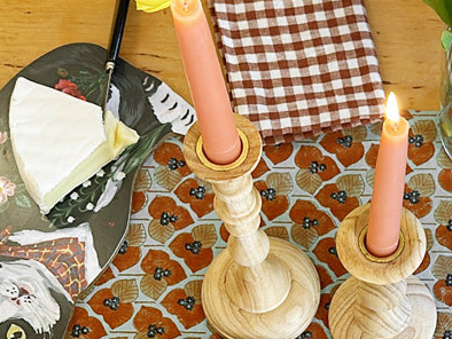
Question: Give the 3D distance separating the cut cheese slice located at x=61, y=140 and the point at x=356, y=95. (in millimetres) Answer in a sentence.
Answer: From the cut cheese slice located at x=61, y=140 to the point at x=356, y=95 it is 227 mm.

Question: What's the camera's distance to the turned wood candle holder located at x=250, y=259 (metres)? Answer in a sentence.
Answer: Along the camera's viewing axis, the turned wood candle holder located at x=250, y=259 is 0.965 m out.

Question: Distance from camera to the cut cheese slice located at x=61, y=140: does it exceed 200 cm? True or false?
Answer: False

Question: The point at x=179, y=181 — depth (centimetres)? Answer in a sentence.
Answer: In this image, the depth of the point at x=179, y=181 is roughly 107.4 cm.

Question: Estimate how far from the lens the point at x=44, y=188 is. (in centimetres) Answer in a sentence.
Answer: The point at x=44, y=188 appears at a camera distance of 103.7 cm.

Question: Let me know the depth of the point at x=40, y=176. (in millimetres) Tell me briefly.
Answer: The point at x=40, y=176 is at a depth of 1037 mm.

